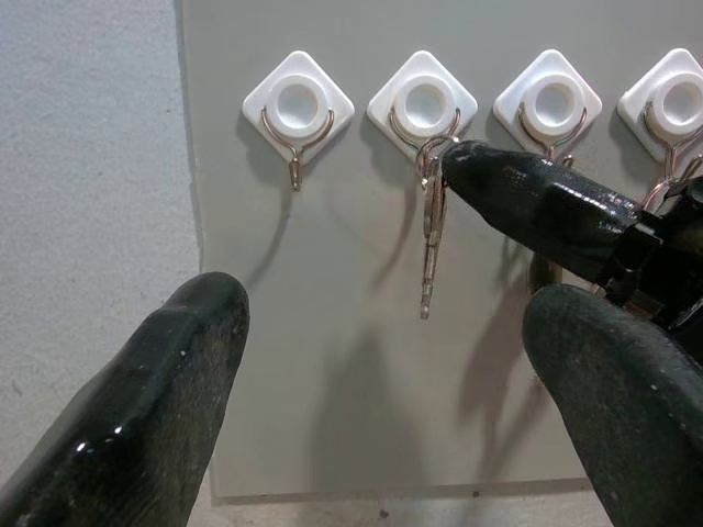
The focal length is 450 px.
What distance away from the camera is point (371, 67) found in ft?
0.690

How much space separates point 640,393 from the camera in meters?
0.066

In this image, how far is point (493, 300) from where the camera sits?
0.755ft

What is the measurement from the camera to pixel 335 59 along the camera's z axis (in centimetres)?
20.9

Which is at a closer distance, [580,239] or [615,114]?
[580,239]

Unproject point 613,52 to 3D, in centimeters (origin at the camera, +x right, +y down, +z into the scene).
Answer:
(12.5, -10.2, 21.3)

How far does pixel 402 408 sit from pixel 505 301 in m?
0.078

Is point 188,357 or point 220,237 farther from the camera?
point 220,237

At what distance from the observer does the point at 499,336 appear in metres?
0.233

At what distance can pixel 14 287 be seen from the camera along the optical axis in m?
0.221

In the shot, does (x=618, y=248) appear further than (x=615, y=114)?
No

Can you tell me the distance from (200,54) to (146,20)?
29mm

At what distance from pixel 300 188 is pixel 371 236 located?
42 millimetres

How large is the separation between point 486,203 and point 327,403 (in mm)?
133

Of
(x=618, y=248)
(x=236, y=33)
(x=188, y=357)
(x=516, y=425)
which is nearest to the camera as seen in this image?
(x=188, y=357)

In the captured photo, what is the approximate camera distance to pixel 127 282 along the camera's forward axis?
0.224 metres

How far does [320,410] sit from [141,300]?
108 millimetres

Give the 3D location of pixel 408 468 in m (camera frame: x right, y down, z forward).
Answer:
(0.029, 0.112, 0.243)

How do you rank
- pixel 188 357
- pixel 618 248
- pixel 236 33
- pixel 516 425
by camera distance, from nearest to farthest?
pixel 188 357 < pixel 618 248 < pixel 236 33 < pixel 516 425

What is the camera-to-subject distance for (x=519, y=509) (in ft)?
0.824

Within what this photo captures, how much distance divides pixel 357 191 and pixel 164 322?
0.158 metres

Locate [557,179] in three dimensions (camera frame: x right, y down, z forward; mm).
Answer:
(69, -29, 152)

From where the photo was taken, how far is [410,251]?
22.4 centimetres
